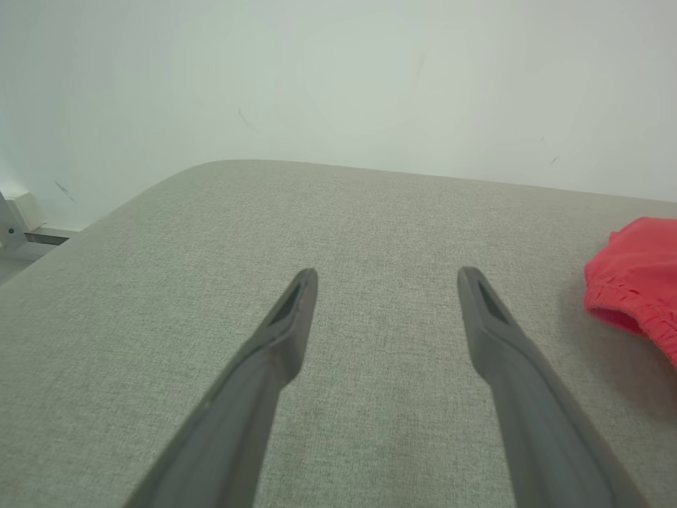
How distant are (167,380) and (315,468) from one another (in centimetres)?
10.5

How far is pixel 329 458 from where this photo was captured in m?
0.17

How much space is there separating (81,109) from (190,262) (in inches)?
25.12

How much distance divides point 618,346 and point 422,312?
13.7cm

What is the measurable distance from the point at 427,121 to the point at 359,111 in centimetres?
12.3

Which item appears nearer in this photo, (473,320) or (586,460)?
(586,460)

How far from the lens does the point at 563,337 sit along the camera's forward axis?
8.37 inches

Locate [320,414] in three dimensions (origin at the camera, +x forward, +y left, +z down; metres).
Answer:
(0.190, 0.010, 0.090)

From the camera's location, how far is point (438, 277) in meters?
0.26

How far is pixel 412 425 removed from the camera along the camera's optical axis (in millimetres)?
181

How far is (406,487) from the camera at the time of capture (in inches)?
6.33

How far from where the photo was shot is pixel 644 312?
0.528 feet

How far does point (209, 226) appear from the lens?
1.138ft

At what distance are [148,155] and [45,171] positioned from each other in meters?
0.27

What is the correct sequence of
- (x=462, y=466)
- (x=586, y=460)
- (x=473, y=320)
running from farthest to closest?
(x=462, y=466) → (x=473, y=320) → (x=586, y=460)

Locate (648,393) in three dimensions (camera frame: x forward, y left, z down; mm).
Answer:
(180, -192, 87)

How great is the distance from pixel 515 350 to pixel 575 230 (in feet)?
1.07

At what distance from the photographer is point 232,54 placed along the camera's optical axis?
0.62 meters

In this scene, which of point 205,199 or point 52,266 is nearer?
point 52,266

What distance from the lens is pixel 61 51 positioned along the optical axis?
67.3 centimetres

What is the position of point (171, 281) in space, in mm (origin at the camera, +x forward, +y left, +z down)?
(279, 129, 22)

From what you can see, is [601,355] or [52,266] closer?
[601,355]

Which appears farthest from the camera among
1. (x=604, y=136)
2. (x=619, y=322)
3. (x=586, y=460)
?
(x=604, y=136)
